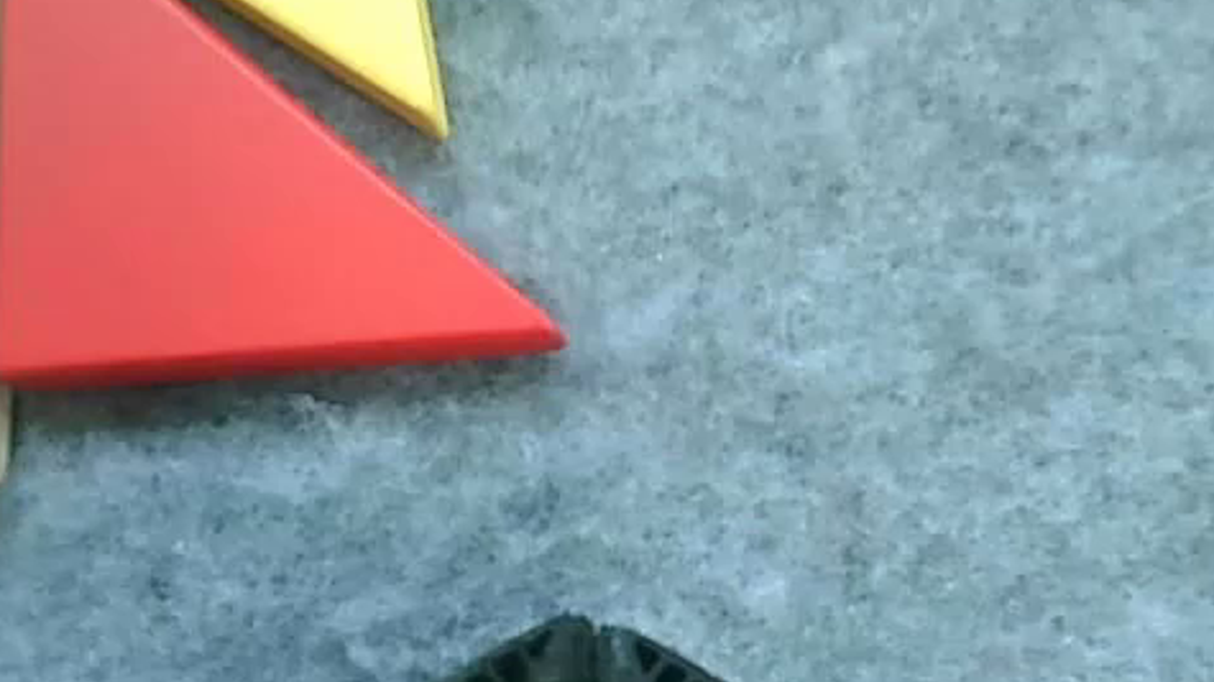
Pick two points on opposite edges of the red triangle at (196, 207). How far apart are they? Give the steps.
True size ≈ 4.5 cm
Endpoints: (42, 387), (289, 100)
Apparent size = √((289 − 42)² + (387 − 100)²) = 379 px
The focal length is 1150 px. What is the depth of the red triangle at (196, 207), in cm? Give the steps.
Depth = focal length × true size / apparent size = 1150 × 4.5 / 379 = 13.7 cm
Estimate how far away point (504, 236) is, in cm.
14.5
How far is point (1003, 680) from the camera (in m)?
0.135
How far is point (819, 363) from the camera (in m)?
0.142
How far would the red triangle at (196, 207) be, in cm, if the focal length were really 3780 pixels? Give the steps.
Depth = focal length × true size / apparent size = 3780 × 4.5 / 379 = 44.9 cm
